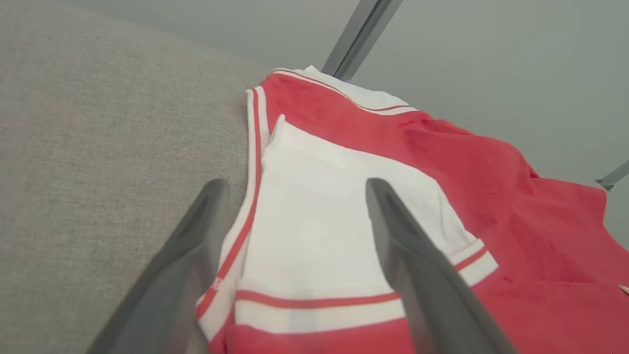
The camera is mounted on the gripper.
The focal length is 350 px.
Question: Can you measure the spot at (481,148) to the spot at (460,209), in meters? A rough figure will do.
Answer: Roughly 0.07 m in a straight line.

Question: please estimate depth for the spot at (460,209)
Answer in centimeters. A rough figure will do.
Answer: The camera is 25 cm from the spot at (460,209).

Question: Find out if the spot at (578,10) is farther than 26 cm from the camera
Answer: yes

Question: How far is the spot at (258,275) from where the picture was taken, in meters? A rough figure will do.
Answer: Its depth is about 0.15 m.

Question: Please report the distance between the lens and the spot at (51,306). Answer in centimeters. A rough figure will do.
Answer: The spot at (51,306) sits about 11 cm away.

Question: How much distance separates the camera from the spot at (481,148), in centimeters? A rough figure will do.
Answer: About 28 cm from the camera.

